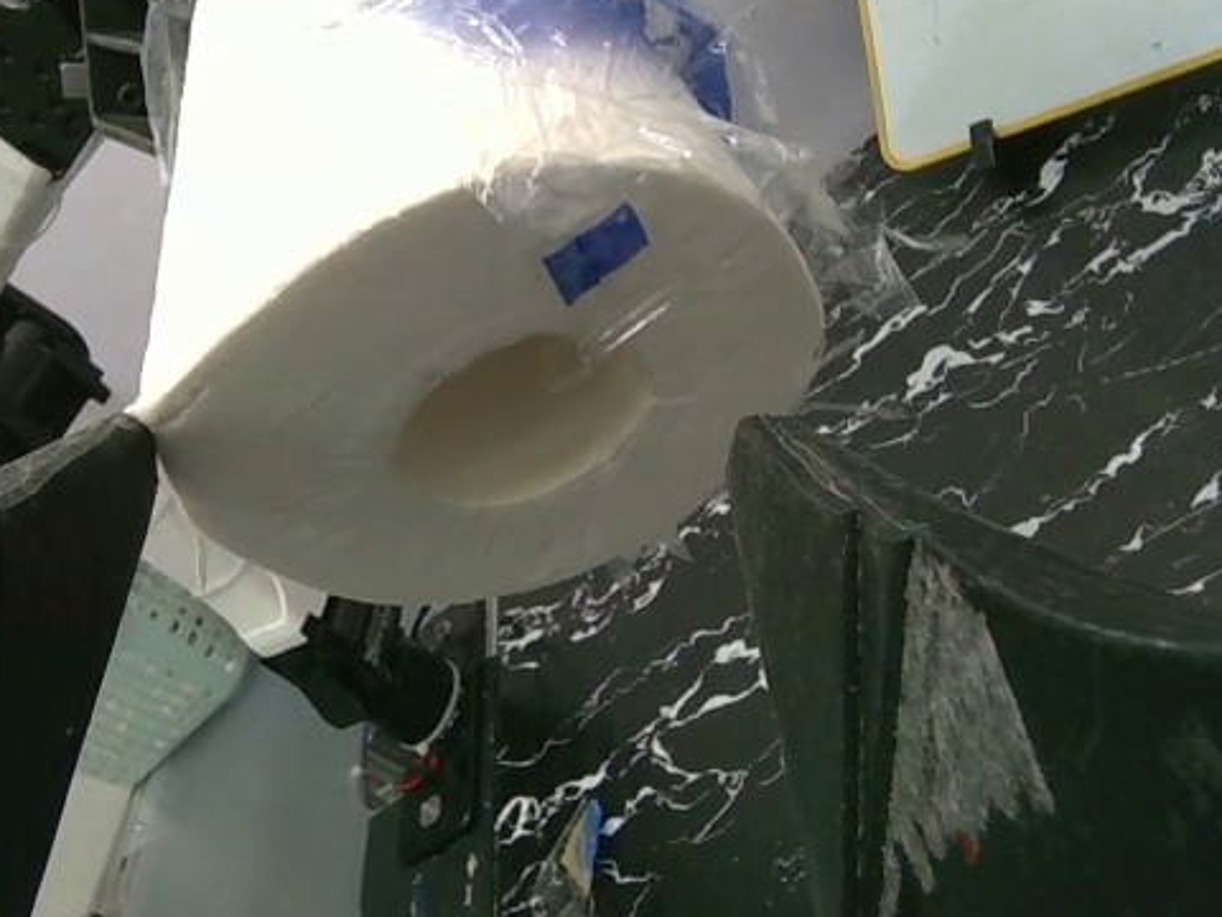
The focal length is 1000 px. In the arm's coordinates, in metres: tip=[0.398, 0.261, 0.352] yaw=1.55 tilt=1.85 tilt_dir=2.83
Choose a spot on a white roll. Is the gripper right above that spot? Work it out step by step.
White roll: at (383, 401)
Going straight down, the gripper lands at: (441, 432)
Gap right in the image ≈ -0.001 m
Gap up in the image ≈ -0.002 m
Image right, in the arm's axes = (cos(yaw), sin(yaw)) = (cos(1.55), sin(1.55)) = (0.021, 1.000)
Image up, in the arm's axes = (-sin(yaw), cos(yaw)) = (-1.000, 0.021)
Move = gap right × image right + gap up × image up = -0.001 × (0.021, 1.000) + (-0.002) × (-1.000, 0.021) = (0.002, -0.001) m
Target = tip + move = (0.398, 0.261) + (0.002, -0.001) = (0.400, 0.260) m
Length of the move = √(0.002² + (-0.001)²) = 0.002 m
Lined up (within 0.02 m)? 0.002 < 0.02, so yes
